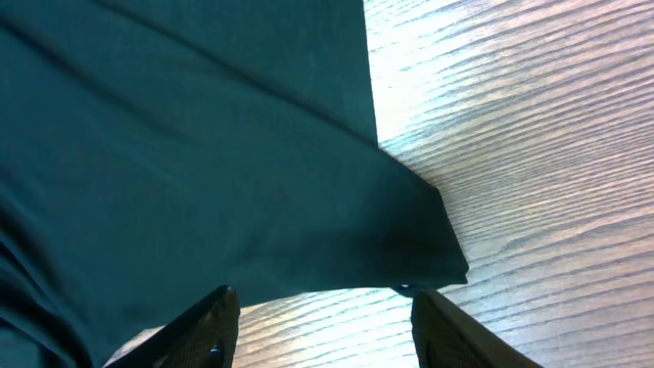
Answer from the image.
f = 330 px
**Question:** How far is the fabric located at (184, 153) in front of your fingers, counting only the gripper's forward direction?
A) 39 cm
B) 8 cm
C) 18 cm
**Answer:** C) 18 cm

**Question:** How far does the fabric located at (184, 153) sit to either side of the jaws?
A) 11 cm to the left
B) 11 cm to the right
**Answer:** A) 11 cm to the left

